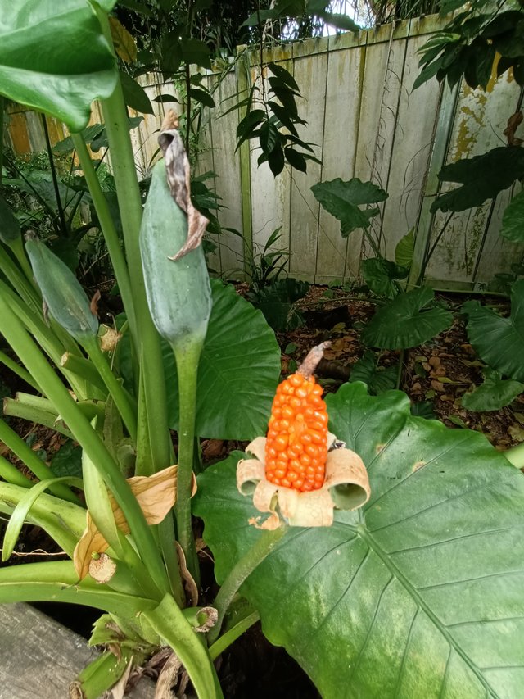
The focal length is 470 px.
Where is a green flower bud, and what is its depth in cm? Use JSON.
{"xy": [169, 274], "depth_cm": 37.8}
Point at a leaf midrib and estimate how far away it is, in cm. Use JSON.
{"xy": [422, 604], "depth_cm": 48.2}
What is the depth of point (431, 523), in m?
0.524
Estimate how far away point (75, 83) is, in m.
0.317
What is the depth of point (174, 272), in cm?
37.8
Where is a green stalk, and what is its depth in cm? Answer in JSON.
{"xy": [136, 272], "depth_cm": 46.5}
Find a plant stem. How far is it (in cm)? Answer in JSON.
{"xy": [187, 445], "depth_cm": 47.0}
